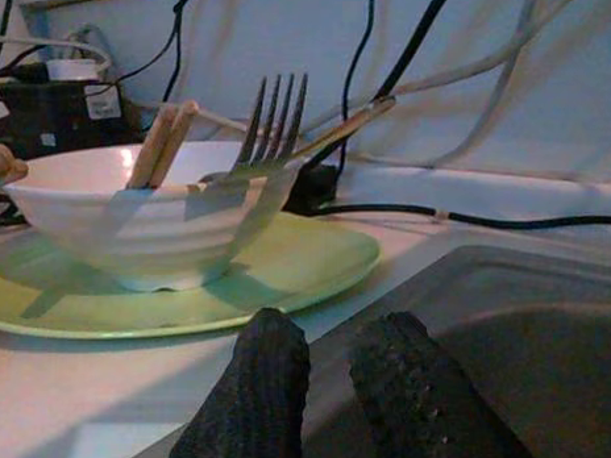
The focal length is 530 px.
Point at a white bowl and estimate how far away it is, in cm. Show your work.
Position in the image: (173, 237)
Edge pixels: (31, 223), (277, 211)
Span in the image = sqrt((277 - 31)^2 + (223 - 211)^2) = 246 px
Physical span ≈ 11.9 cm
Depth = focal length * physical span / span in the image = 530 * 11.9 / 246 = 25.6 cm
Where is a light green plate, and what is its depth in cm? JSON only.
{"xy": [38, 292], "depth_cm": 28.3}
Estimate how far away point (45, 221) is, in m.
0.247
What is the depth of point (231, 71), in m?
0.502
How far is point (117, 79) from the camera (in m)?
0.608
